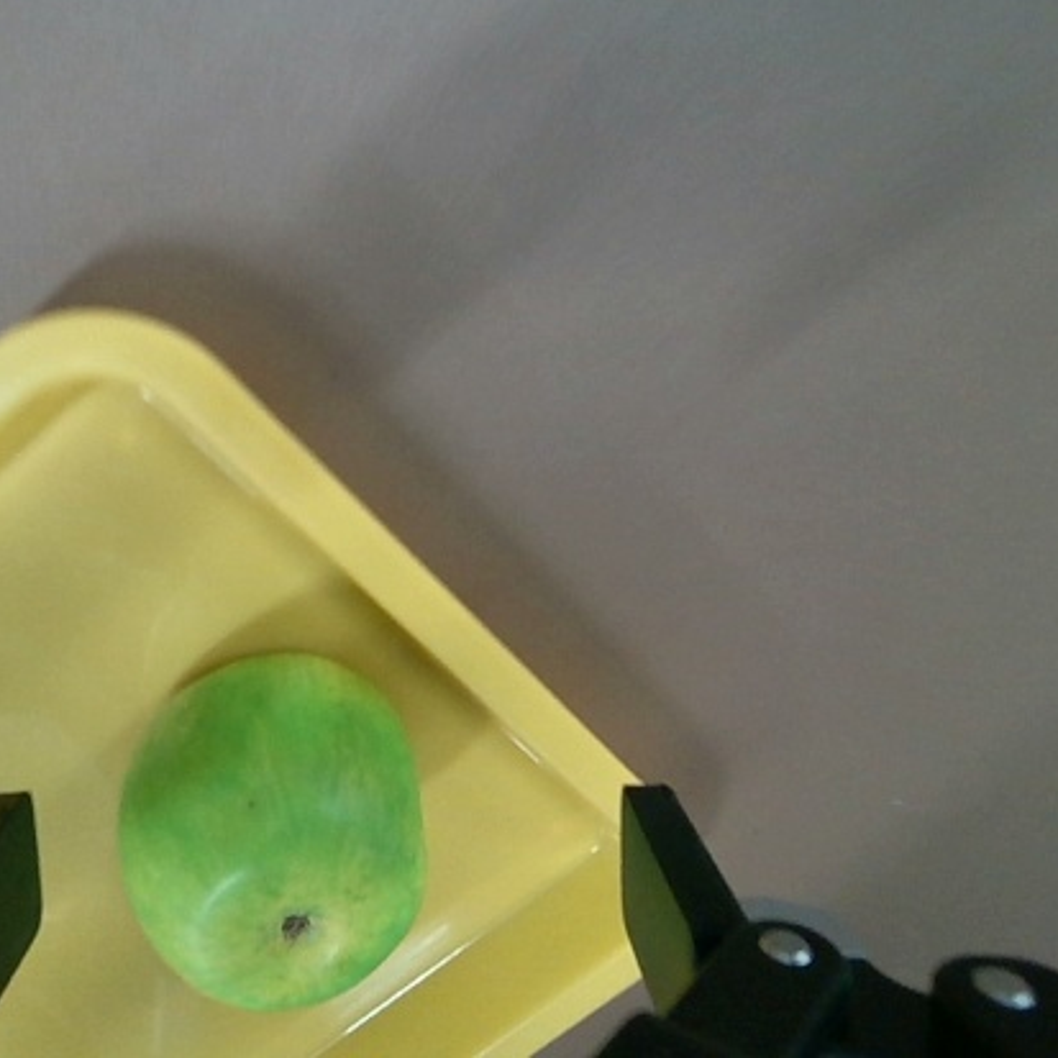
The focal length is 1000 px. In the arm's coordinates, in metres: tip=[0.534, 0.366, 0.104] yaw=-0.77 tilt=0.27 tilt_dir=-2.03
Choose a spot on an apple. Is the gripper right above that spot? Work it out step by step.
Apple: pixel (272, 808)
Spot straight below the gripper: (316, 533)
Offset right in the picture ≈ -0.013 m
Offset up in the picture ≈ -0.040 m
Picture right, in the arm's axes = (cos(yaw), sin(yaw)) = (cos(-0.77), sin(-0.77)) = (0.718, -0.696)
Picture up, in the arm's axes = (-sin(yaw), cos(yaw)) = (0.696, 0.718)
Move = offset right · picture right + offset up · picture up = -0.013 · (0.718, -0.696) + (-0.040) · (0.696, 0.718) = (-0.037, -0.020) m
New position = tip + move = (0.534, 0.366) + (-0.037, -0.020) = (0.497, 0.346) m
Length of the move = √((-0.037)² + (-0.020)²) = 0.042 m
Lined up (within 0.02 m)? 0.042 ≥ 0.02, so no
